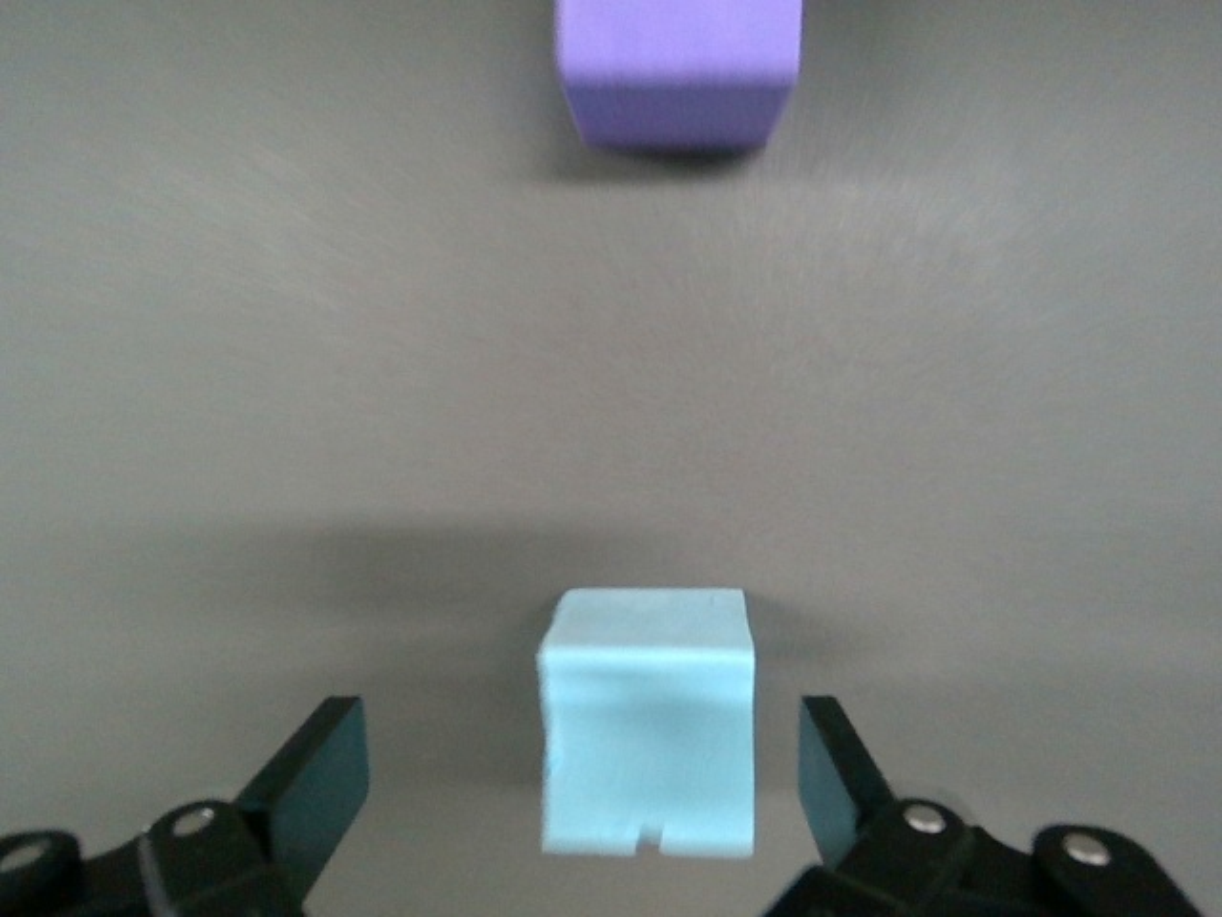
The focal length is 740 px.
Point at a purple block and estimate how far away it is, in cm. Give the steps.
Pixel: (674, 73)
Edge pixels: (560, 77), (797, 77)
Apparent span = 797 - 560 = 237 px
Actual span ≈ 6.6 cm
Distance from the camera = focal length · actual span / apparent span = 740 · 6.6 / 237 = 20.6 cm
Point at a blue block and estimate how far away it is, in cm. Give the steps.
Pixel: (646, 744)
Edge pixels: (543, 723), (753, 723)
Apparent span = 753 - 543 = 210 px
Actual span ≈ 5.7 cm
Distance from the camera = focal length · actual span / apparent span = 740 · 5.7 / 210 = 20.1 cm
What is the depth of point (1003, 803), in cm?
27.0
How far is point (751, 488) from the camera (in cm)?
26.1
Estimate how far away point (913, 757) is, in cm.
26.9
